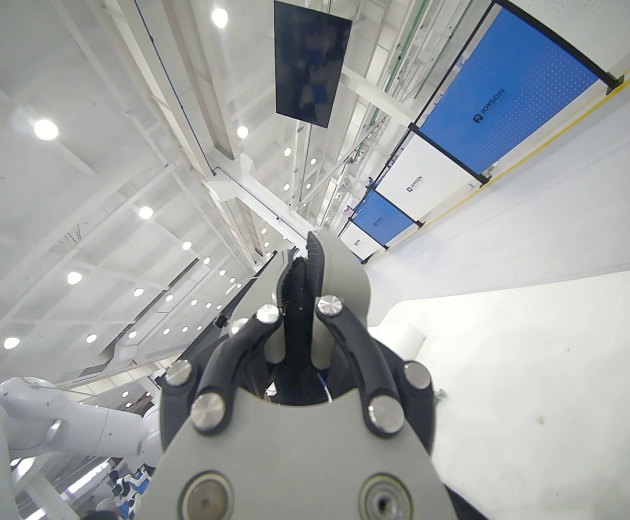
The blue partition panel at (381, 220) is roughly 77 centimeters across.
